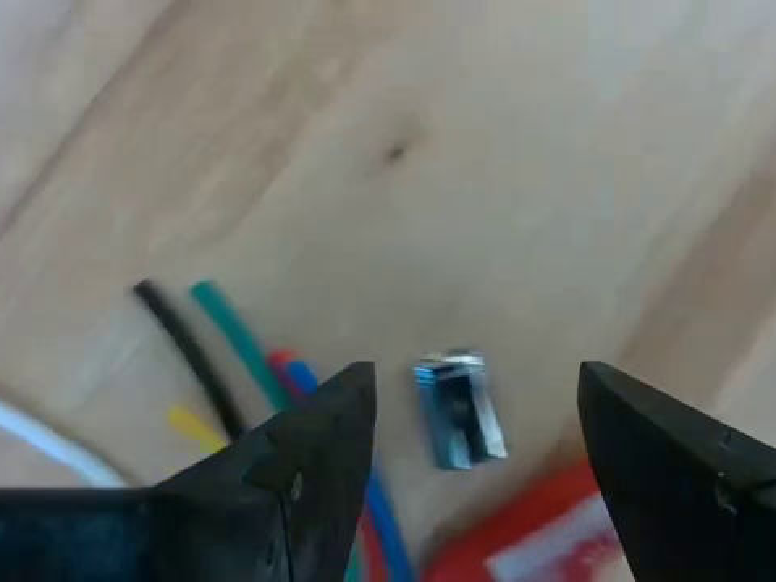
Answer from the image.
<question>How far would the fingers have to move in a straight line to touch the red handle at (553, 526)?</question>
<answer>I estimate 4.3 cm.</answer>
